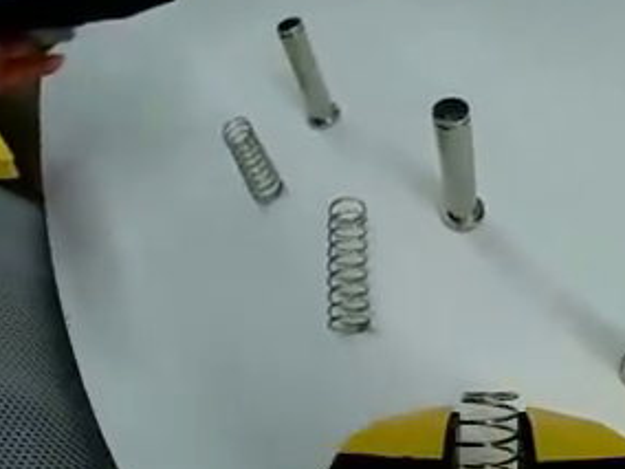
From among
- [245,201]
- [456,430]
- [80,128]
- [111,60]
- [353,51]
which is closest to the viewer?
[456,430]

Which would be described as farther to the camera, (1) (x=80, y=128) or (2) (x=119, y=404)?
(1) (x=80, y=128)

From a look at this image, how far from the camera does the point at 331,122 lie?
0.762 ft

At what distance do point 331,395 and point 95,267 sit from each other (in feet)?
0.509

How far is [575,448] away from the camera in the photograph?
77 mm

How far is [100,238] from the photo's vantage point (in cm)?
25.0

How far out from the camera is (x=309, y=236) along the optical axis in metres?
0.199

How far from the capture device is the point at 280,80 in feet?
0.875

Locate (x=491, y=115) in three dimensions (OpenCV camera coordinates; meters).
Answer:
(0.082, -0.056, 0.201)

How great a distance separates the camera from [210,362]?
0.607ft

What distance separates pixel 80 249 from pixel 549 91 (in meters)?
0.272

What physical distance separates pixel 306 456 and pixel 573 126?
17.9 centimetres

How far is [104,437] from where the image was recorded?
186mm

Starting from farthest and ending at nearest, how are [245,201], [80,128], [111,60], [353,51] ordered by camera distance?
1. [111,60]
2. [80,128]
3. [353,51]
4. [245,201]

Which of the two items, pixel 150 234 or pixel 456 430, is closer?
pixel 456 430

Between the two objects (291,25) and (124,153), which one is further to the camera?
(124,153)

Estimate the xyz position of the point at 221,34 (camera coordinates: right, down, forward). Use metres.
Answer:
(-0.078, -0.145, 0.327)

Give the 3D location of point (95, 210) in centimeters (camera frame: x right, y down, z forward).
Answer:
(-13.6, -1.2, 26.6)

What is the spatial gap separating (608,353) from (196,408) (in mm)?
156

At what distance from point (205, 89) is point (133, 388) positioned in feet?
0.608

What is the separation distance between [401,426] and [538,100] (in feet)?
0.561

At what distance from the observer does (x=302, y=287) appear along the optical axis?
187 mm

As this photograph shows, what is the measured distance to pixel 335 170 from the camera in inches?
8.41
